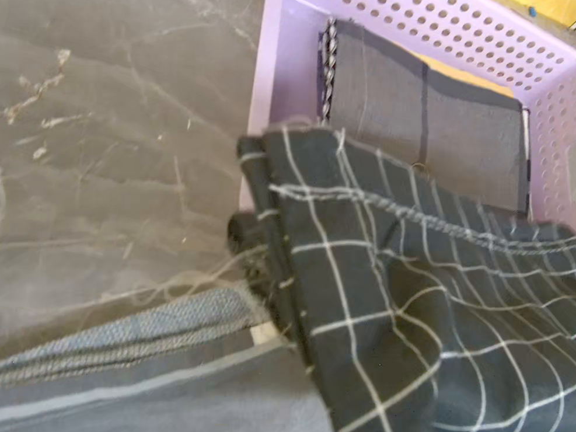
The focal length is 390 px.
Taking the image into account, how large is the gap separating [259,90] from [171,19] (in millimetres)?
137

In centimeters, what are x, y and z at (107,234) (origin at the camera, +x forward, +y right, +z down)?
(29.2, -11.2, 1.3)

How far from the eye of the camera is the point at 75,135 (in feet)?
1.008

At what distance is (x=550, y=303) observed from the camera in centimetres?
14.3

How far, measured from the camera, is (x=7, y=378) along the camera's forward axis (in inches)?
9.35

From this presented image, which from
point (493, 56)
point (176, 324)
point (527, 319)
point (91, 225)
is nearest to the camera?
point (527, 319)

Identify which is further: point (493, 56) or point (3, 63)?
point (493, 56)

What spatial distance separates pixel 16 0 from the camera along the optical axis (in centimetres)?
32.7

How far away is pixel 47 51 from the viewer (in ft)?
1.051

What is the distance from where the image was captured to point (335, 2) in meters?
0.383

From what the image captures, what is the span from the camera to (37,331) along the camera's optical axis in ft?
0.872

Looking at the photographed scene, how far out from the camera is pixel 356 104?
0.317 m

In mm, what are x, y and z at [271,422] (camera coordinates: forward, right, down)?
(262, -10, 130)

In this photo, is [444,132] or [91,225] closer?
[91,225]

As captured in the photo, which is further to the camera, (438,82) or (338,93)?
(438,82)

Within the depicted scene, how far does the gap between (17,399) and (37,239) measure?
0.294 ft

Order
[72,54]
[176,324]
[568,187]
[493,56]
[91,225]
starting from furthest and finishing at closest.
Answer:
1. [493,56]
2. [568,187]
3. [72,54]
4. [91,225]
5. [176,324]

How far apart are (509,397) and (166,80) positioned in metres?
0.315

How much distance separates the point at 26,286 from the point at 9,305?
0.039ft

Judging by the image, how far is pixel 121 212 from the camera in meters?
0.298

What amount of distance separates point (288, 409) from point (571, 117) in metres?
0.402

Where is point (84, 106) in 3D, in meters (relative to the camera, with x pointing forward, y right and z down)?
(0.315, -0.130, -0.067)

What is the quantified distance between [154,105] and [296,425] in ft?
0.785
